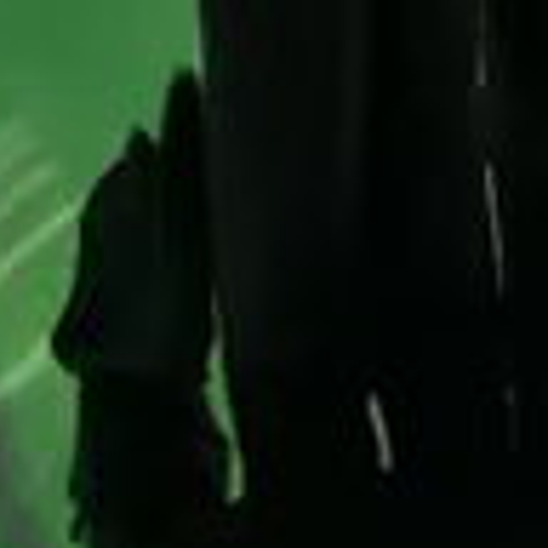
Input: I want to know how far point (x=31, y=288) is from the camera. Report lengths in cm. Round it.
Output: I'd say 124 cm.
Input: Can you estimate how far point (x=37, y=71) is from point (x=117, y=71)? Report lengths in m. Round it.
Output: Approximately 0.14 m.
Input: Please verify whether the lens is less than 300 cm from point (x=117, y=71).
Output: yes
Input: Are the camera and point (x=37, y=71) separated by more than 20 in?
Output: yes
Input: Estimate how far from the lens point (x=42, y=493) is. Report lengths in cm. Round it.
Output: The camera is 130 cm from point (x=42, y=493).
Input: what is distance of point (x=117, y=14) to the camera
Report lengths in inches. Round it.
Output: 49 in, roughly.
